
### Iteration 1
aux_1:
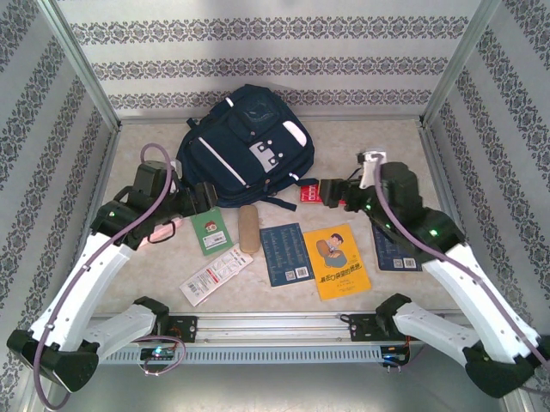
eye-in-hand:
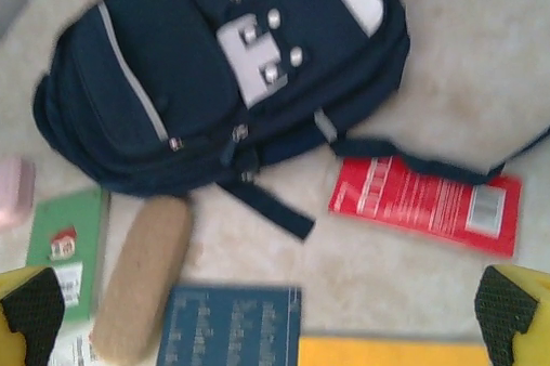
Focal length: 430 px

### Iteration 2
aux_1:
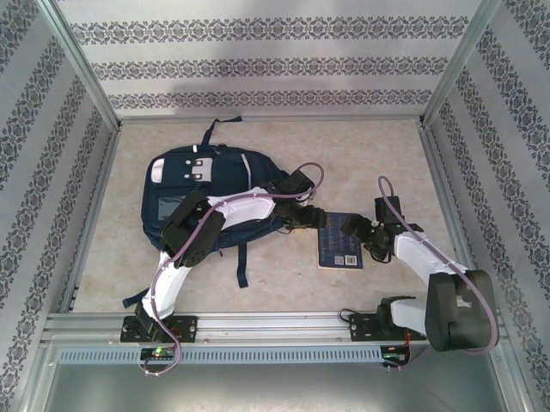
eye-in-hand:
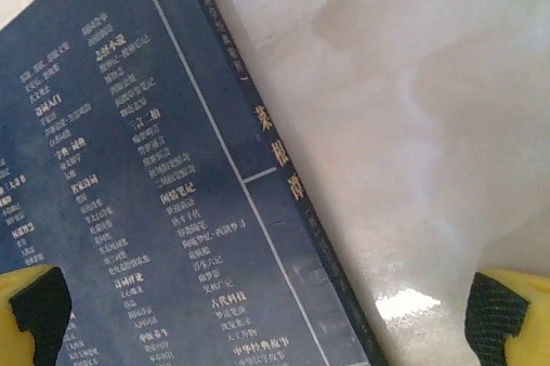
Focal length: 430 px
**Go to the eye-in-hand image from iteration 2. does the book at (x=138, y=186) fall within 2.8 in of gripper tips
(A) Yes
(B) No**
(A) Yes

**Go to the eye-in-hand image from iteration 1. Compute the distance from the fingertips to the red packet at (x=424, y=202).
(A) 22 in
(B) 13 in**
(B) 13 in

